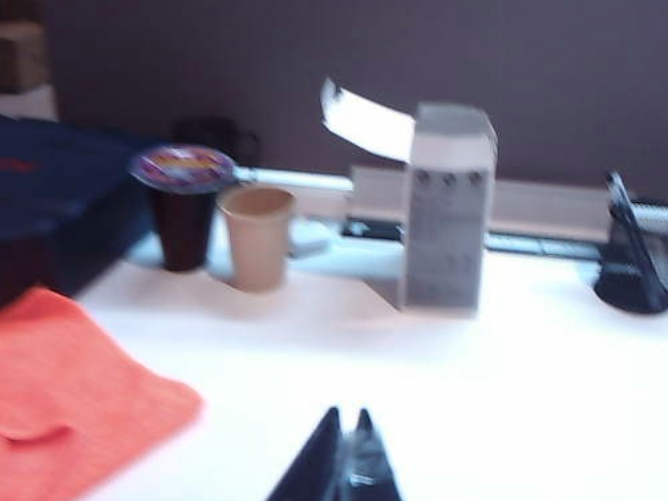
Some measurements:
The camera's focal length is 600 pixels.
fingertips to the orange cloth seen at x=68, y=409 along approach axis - 0.246 m
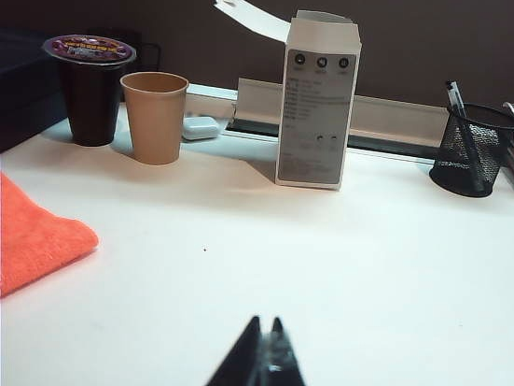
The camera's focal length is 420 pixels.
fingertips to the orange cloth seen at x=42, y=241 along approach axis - 0.196 m
